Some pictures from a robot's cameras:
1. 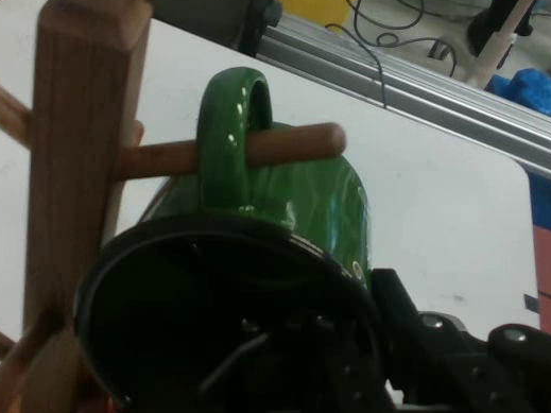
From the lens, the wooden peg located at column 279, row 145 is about 16.4 centimetres away.
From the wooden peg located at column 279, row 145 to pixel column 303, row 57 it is 69.7 centimetres.
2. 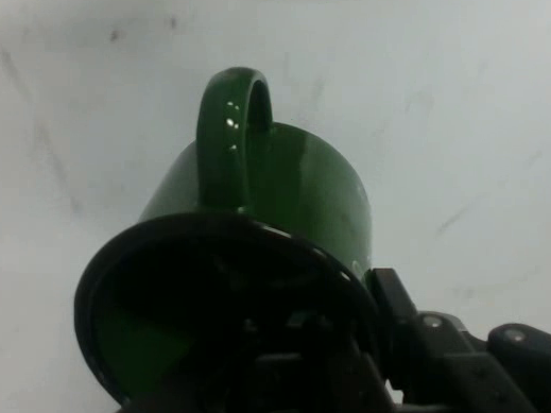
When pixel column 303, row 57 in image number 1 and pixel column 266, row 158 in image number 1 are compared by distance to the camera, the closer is pixel column 266, row 158 in image number 1.
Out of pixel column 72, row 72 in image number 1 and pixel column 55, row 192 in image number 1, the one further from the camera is pixel column 55, row 192 in image number 1.
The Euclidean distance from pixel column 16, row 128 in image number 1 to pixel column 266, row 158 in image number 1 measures 6.9 centimetres.
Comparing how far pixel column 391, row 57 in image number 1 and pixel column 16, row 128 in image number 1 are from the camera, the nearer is pixel column 16, row 128 in image number 1.
